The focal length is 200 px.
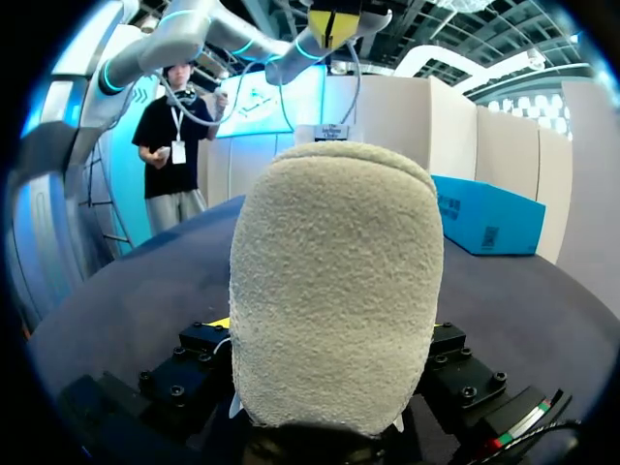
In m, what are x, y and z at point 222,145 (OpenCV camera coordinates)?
(-0.977, -0.896, 1.654)

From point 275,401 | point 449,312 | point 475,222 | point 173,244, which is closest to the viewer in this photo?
point 275,401

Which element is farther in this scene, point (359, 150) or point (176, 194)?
point (176, 194)

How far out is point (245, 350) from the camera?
0.053 meters

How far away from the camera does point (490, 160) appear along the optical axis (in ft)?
4.740

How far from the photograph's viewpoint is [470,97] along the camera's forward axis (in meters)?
3.303

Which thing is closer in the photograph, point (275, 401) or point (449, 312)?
point (275, 401)

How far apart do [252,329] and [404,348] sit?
0.147 ft

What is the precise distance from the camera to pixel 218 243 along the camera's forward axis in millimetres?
309

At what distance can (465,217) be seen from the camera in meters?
0.350

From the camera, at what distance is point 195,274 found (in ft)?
0.695

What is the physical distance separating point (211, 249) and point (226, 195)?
177.0cm

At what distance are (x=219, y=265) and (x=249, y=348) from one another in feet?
0.722

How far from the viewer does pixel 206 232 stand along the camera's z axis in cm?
35.5

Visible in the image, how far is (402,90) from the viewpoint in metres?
1.349

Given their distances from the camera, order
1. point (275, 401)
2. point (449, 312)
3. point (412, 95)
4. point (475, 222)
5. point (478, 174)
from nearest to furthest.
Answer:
point (275, 401) → point (449, 312) → point (475, 222) → point (412, 95) → point (478, 174)

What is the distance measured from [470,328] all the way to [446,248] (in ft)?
0.784

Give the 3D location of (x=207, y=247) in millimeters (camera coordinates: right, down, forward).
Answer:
(-186, 14, 291)

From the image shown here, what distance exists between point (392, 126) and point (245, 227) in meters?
1.848

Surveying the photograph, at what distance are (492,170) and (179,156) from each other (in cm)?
259.0

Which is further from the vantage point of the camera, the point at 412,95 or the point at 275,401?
the point at 412,95

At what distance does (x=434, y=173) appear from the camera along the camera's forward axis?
1461mm

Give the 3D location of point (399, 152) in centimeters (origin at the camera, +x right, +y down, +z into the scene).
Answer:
(64.8, -73.2, 154.7)
